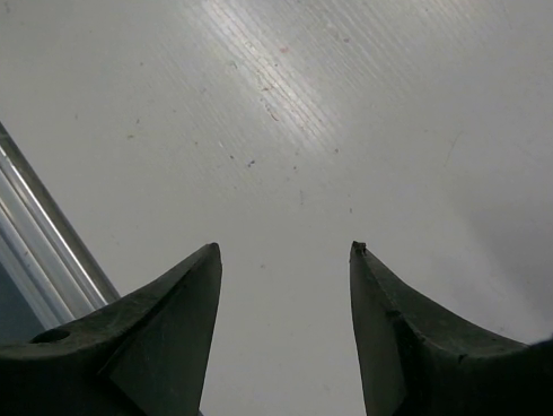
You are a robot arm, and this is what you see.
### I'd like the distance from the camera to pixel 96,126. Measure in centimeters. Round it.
37 cm.

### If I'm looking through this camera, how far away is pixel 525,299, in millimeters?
252 mm.

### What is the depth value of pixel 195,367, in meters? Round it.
0.12 m.

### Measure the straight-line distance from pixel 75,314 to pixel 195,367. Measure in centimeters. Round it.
35 cm.

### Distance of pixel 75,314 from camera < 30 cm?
No.

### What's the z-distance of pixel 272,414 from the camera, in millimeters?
349 mm.

